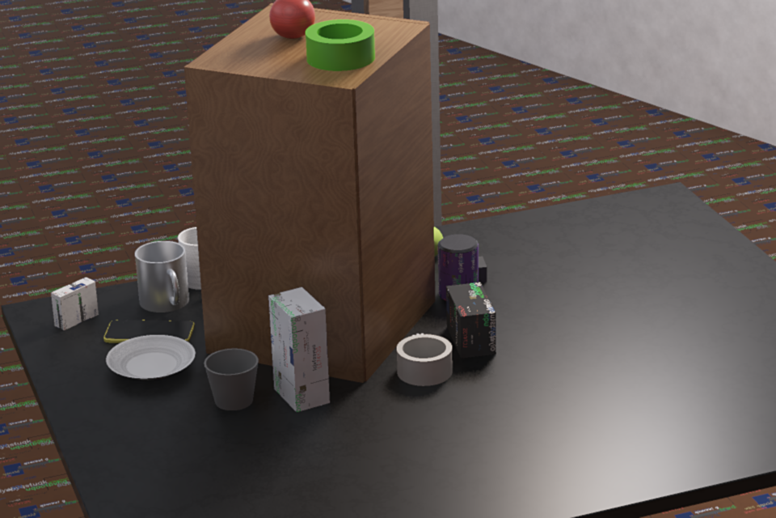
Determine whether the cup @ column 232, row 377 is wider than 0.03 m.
yep
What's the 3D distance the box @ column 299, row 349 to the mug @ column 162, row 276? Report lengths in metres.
approximately 0.46 m
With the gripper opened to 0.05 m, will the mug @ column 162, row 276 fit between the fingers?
nope
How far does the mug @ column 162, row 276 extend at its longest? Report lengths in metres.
approximately 0.14 m
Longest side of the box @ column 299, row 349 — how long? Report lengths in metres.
approximately 0.20 m
